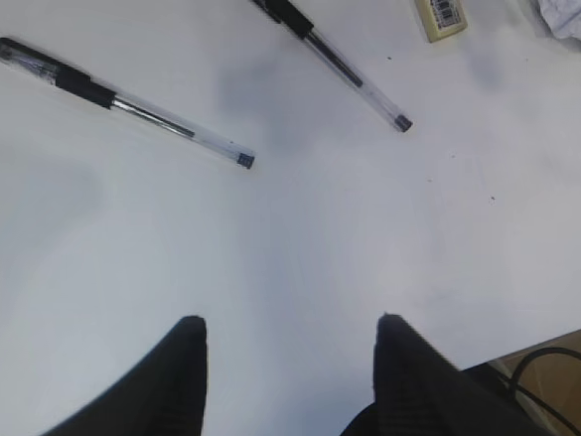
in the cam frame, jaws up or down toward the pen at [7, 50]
Up.

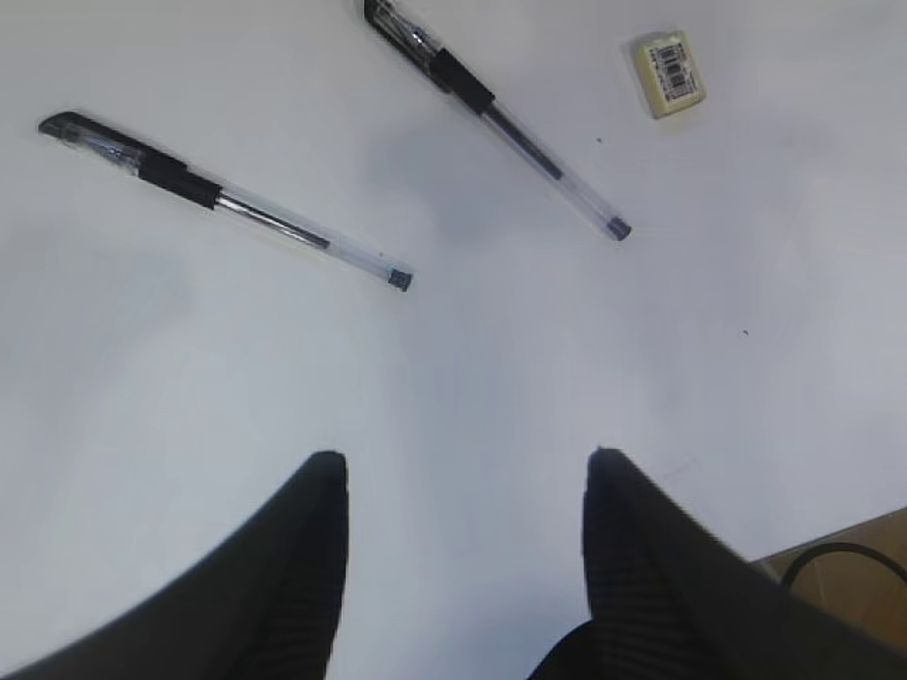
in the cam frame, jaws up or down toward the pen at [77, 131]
Up.

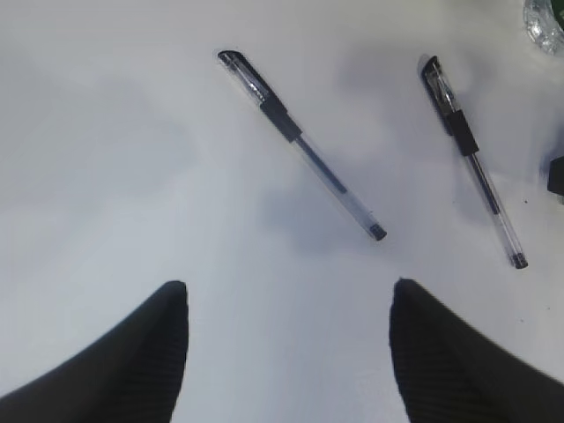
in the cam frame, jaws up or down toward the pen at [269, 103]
Up.

